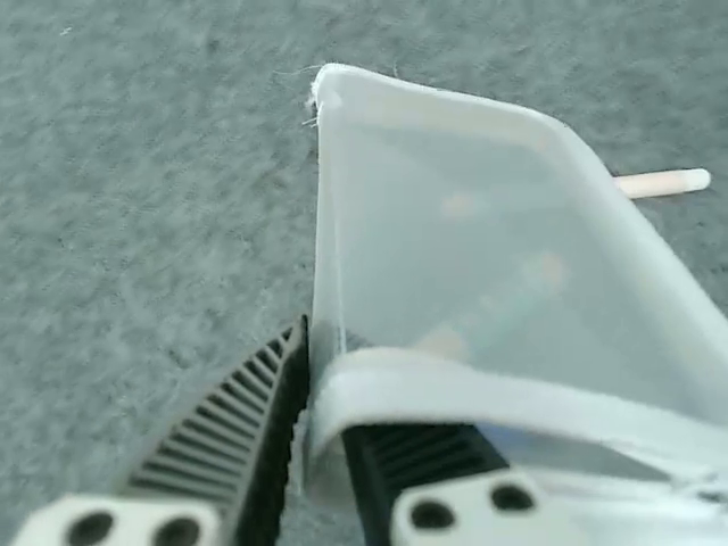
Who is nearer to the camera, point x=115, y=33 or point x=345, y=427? point x=345, y=427
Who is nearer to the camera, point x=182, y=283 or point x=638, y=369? point x=638, y=369
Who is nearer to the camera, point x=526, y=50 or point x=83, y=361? point x=83, y=361
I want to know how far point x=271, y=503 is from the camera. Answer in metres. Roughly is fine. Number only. 0.07
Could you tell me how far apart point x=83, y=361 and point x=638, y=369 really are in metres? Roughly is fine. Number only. 0.24
